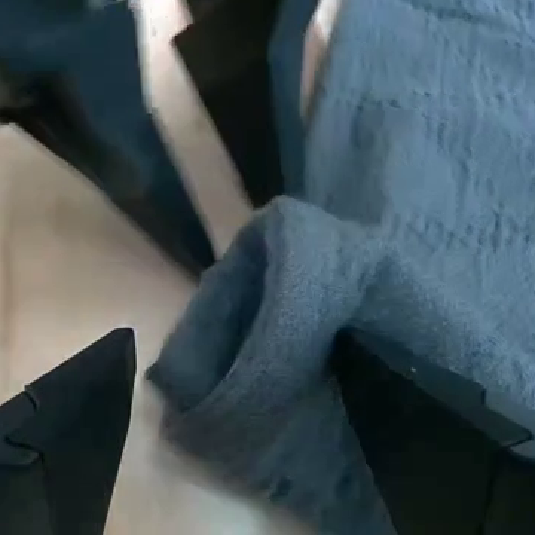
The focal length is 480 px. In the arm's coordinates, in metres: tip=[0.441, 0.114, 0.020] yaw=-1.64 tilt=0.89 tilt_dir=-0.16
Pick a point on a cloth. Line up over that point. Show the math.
Cloth: at (471, 240)
Going straight down, the gripper lands at: (245, 351)
Error right in the image ≈ 0.075 m
Error up in the image ≈ 0.043 m
Image right, in the arm's axes = (cos(yaw), sin(yaw)) = (cos(-1.64), sin(-1.64)) = (-0.069, -0.998)
Image up, in the arm's axes = (-sin(yaw), cos(yaw)) = (0.998, -0.069)
Move = error right × image right + error up × image up = 0.075 × (-0.069, -0.998) + 0.043 × (0.998, -0.069) = (0.038, -0.078) m
New position = tip + move = (0.441, 0.114) + (0.038, -0.078) = (0.479, 0.036) m
Distance to move = √(0.038² + (-0.078)²) = 0.087 m
Already lined up (within 0.02 m)? 0.087 ≥ 0.02, so no
